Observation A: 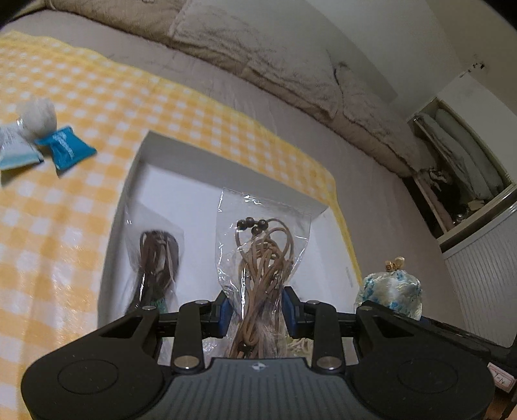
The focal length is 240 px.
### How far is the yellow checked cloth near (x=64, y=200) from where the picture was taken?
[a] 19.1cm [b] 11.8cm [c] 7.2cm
a

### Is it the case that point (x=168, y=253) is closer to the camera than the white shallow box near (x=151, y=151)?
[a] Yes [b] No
a

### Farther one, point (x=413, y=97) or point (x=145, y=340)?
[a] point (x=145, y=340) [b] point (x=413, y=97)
b

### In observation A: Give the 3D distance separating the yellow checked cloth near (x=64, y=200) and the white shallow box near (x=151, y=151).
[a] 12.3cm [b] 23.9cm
a

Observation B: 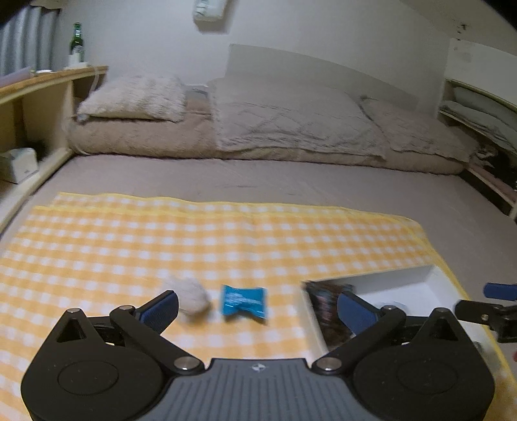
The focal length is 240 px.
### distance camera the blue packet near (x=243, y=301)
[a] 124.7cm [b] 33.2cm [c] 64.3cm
b

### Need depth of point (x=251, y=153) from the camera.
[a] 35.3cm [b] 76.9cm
b

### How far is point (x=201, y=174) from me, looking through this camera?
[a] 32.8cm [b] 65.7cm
b

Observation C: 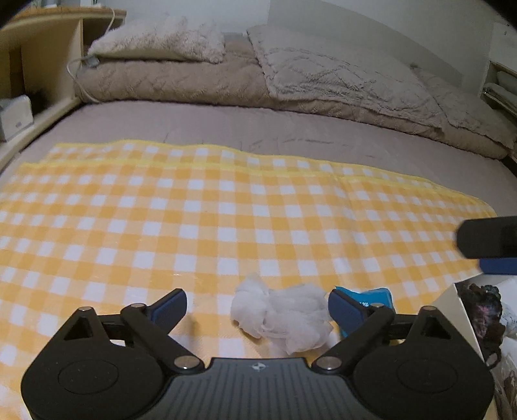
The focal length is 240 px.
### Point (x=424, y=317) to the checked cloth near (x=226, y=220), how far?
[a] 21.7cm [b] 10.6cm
a

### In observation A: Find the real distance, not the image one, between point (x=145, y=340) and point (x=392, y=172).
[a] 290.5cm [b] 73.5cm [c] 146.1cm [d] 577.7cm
c

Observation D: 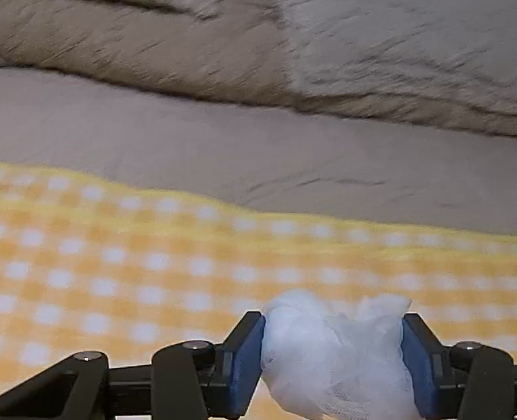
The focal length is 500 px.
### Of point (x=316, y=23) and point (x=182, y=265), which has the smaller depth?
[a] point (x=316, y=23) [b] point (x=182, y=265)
b

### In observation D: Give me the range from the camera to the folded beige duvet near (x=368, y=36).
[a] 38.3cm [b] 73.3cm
b

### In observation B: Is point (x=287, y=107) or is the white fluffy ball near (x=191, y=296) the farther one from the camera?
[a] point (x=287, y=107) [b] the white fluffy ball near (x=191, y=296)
a

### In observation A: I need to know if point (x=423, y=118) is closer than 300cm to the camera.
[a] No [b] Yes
b

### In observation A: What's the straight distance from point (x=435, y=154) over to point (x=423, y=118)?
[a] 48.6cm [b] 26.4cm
b

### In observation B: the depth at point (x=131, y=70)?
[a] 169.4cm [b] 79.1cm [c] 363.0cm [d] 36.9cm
b

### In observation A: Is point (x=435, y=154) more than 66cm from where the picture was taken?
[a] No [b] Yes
b

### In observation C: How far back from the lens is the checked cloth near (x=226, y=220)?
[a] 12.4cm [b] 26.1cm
b

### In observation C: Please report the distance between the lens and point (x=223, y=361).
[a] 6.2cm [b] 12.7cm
a

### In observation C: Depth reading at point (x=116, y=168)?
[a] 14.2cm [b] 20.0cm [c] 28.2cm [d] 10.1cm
c

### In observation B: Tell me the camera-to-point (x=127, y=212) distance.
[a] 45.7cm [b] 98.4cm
a

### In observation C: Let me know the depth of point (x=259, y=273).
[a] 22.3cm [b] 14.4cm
a

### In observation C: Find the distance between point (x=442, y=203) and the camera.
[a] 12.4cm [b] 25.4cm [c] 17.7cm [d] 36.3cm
d

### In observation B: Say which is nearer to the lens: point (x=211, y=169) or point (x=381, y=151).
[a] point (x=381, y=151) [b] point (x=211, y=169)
b

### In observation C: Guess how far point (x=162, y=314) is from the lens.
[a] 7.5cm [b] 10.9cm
b

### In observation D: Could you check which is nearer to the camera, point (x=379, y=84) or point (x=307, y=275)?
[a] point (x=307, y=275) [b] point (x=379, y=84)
a

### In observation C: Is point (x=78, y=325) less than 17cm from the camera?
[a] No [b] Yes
b

